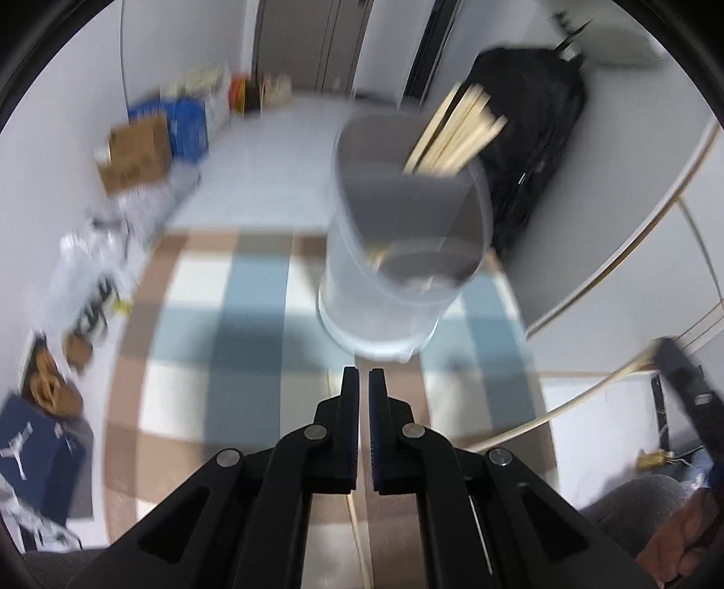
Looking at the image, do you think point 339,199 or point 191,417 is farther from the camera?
point 191,417

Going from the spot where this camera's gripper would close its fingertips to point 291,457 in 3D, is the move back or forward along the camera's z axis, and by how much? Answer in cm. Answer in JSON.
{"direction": "back", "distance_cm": 6.6}

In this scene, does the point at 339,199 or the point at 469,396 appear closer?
the point at 339,199

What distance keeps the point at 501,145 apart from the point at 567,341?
0.342 meters

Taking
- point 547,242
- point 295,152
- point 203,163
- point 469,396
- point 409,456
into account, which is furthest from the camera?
point 295,152

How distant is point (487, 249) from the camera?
195mm

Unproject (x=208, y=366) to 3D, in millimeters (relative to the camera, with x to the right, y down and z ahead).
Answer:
(-140, 52, 225)

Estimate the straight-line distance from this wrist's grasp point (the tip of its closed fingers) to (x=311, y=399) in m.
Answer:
0.120

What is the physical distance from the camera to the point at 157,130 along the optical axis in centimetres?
58.3

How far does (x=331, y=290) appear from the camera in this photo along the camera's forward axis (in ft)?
0.801

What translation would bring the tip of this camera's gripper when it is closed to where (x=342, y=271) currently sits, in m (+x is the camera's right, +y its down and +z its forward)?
(-0.014, -0.063, 0.078)

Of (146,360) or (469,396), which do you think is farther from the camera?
(469,396)

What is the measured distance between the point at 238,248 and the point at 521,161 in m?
0.395

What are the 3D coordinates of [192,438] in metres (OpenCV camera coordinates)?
(-0.144, 0.110, 0.187)

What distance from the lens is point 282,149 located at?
1.172m

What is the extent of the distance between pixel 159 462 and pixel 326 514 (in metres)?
0.150

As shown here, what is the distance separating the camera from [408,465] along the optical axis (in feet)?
0.222

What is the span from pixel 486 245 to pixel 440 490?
0.185 meters

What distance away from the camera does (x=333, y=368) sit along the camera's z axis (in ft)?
0.830

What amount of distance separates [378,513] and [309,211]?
96.2 centimetres

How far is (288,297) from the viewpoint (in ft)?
0.926

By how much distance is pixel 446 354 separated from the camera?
28.4 cm

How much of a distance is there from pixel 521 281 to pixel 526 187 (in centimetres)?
16.6

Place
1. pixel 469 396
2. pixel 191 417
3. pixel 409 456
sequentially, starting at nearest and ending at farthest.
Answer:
pixel 409 456
pixel 191 417
pixel 469 396

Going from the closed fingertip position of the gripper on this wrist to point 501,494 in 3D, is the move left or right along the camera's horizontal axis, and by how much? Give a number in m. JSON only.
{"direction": "right", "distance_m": 0.034}

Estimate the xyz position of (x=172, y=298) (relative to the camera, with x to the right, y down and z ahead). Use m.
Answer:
(-0.201, -0.012, 0.248)

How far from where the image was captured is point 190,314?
245mm
